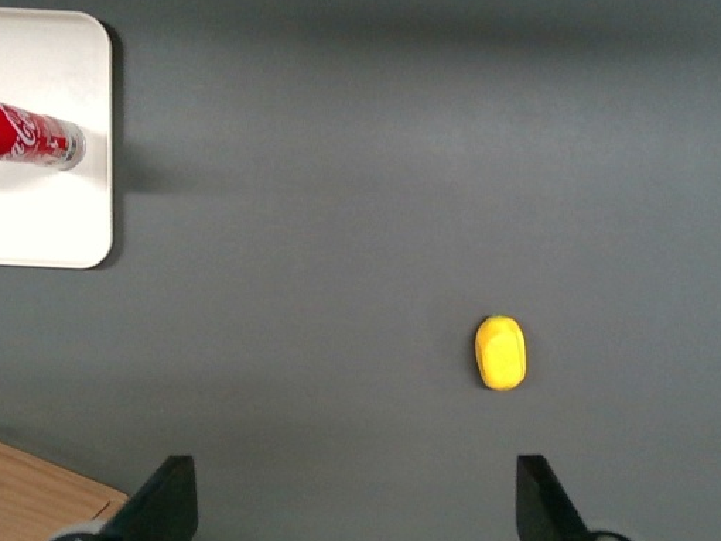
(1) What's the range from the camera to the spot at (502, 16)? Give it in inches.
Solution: 22.1 in
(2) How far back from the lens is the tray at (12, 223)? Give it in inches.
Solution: 23.8 in
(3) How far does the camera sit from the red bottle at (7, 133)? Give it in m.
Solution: 0.483 m
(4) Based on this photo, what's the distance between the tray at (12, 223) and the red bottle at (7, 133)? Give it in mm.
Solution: 157 mm
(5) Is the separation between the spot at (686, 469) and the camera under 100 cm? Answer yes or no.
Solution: yes
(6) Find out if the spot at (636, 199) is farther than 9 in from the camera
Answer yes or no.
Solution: yes
